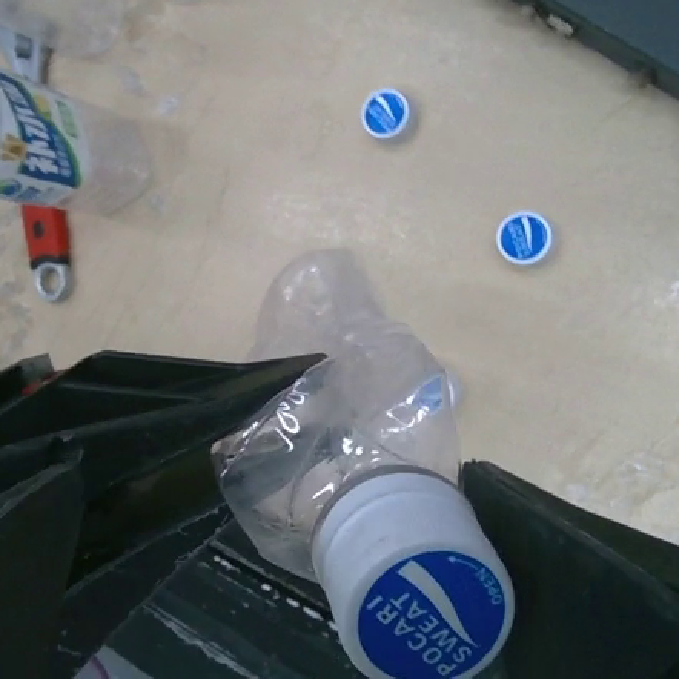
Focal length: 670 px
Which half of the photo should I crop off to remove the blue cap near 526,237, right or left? Right
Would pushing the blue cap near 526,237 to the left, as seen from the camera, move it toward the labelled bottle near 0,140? Yes
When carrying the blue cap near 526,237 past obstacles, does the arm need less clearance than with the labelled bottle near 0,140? Yes
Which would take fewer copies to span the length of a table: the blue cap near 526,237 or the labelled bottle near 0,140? The labelled bottle
